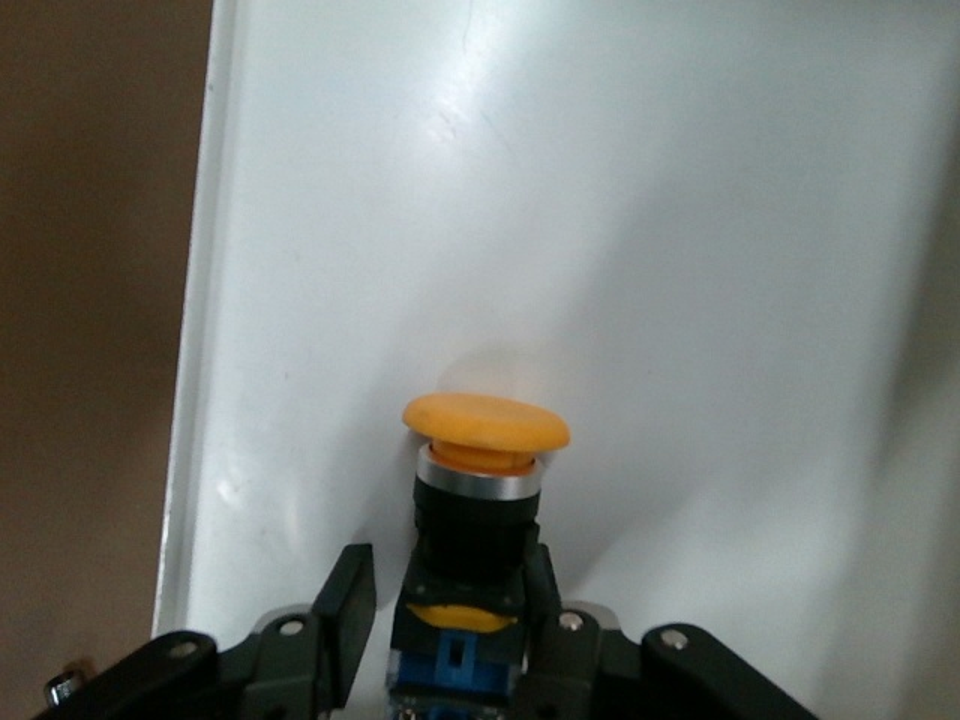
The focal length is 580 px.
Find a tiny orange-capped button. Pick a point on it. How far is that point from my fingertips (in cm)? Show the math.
Where the fingertips would meet: at (445, 573), depth ≈ 16.4 cm
Tiny orange-capped button: at (485, 434), depth ≈ 13.2 cm
Forward = object depth − fingertip depth = 13.2 − 16.4 = -3.2 cm
Right of the fingertips ≈ 1.1 cm
Down from the fingertips ≈ -4.3 cm
Distance = √(forward² + right² + down²) = √((-3.2)² + 1.1² + (-4.3)²) = 5.5 cm
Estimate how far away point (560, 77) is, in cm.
15.0
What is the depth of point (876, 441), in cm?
16.6
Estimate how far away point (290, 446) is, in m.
0.161
